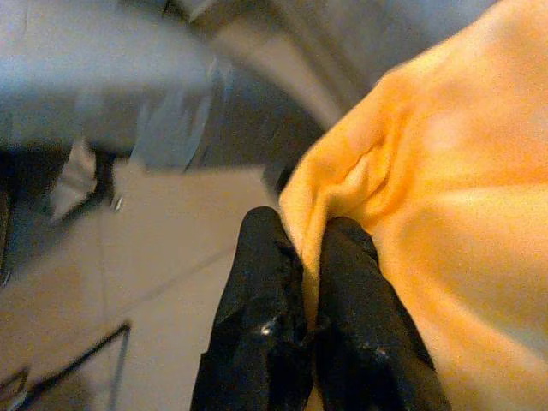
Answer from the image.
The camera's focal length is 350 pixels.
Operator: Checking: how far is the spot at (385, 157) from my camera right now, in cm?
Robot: It's about 9.4 centimetres away.
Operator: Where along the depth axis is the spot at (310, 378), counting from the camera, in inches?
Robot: The spot at (310, 378) sits about 2.6 inches away.
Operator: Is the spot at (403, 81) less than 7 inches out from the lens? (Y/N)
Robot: Y.
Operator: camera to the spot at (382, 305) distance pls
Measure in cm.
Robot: 6.3 centimetres, roughly.
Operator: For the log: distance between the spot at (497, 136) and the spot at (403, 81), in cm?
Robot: My estimate is 2.8 centimetres.
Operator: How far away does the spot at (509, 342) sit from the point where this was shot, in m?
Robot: Approximately 0.070 metres.
